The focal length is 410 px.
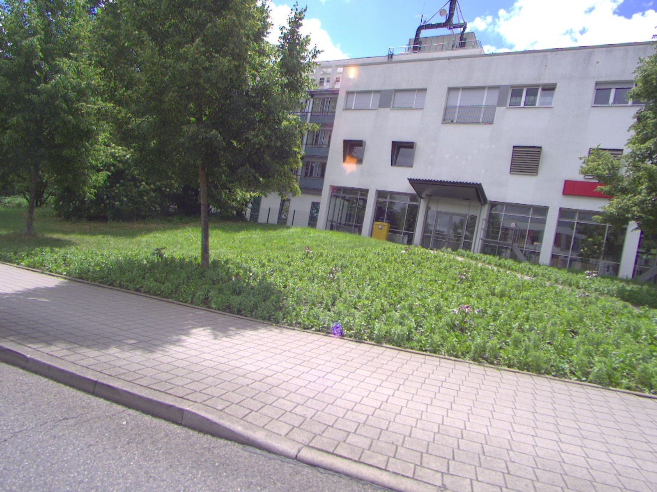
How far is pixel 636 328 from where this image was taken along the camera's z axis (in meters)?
7.71

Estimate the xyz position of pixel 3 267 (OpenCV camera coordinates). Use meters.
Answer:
(-7.68, 0.50, 9.52)

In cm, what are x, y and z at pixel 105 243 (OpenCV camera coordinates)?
(-819, -8, 1486)

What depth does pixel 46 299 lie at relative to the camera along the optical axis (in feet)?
22.3

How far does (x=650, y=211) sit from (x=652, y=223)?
42cm

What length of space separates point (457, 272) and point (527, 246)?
1510 cm

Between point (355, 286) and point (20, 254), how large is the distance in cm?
853

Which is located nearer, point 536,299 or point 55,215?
point 536,299

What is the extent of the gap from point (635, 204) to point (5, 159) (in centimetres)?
2081

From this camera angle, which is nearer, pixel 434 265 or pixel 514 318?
pixel 514 318

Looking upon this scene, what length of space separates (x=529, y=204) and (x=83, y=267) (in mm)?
22301

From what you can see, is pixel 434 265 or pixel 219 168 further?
pixel 434 265

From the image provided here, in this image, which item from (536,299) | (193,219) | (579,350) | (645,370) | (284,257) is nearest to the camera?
(645,370)

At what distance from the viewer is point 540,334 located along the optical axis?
21.7 feet

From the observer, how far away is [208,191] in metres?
11.1

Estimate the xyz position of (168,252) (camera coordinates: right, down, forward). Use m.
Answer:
(-5.28, 0.21, 13.32)

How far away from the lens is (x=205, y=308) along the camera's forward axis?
755cm

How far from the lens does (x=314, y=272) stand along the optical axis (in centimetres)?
1040

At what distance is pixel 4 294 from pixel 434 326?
7.36 m

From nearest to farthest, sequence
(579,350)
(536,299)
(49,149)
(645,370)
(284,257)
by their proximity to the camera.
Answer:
(645,370)
(579,350)
(536,299)
(284,257)
(49,149)

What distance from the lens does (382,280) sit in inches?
406

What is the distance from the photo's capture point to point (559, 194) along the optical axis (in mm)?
22582

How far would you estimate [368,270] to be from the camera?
11.8 m
